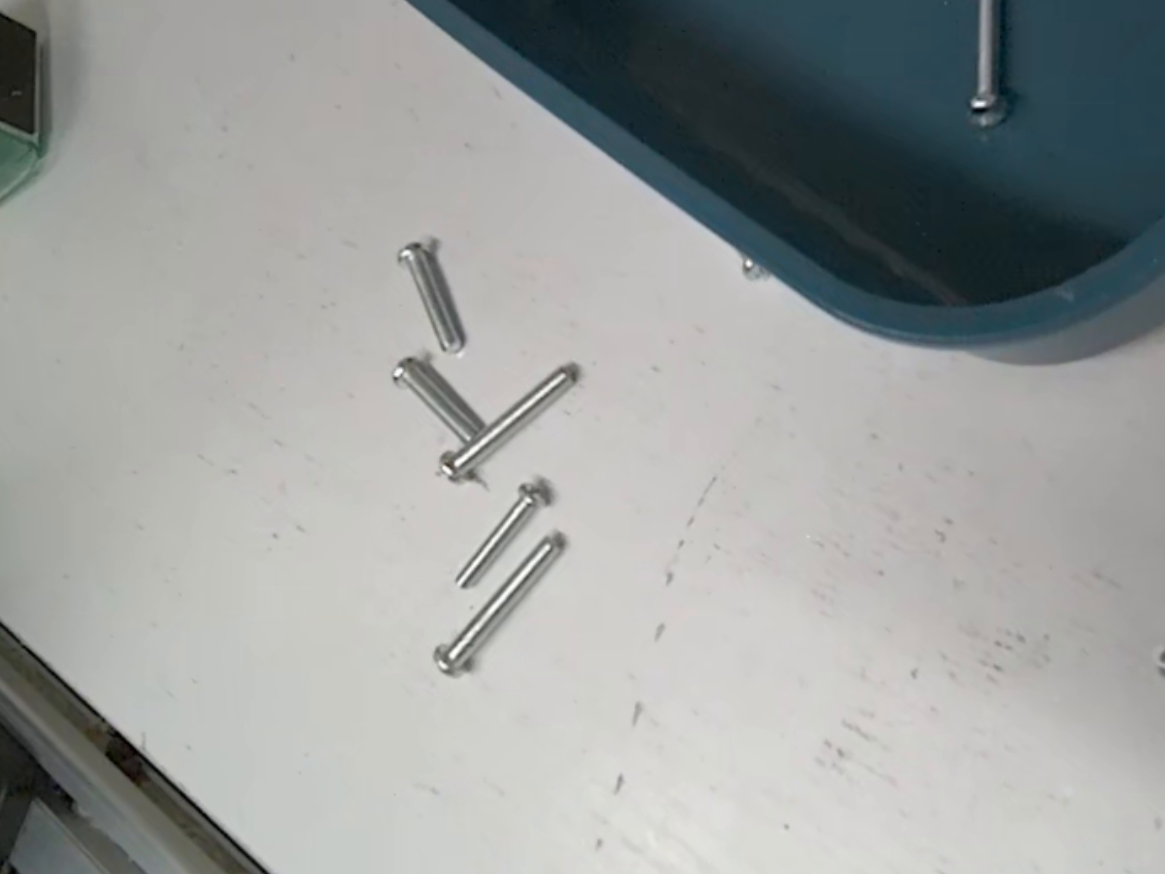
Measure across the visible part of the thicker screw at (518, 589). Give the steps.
Real size: about 4.5 cm
Endpoints: (440, 671), (564, 543)
Size in pixels = sqrt((564 - 440)^2 + (671 - 543)^2) = 178 px
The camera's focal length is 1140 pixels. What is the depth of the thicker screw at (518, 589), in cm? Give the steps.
Depth = focal length * real size / size in pixels = 1140 * 4.5 / 178 = 28.8 cm
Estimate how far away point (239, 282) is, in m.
0.363
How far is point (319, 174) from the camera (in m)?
0.356
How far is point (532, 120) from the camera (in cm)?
31.9
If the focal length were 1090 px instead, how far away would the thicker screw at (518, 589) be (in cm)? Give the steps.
Depth = focal length * real size / size in pixels = 1090 * 4.5 / 178 = 27.6 cm
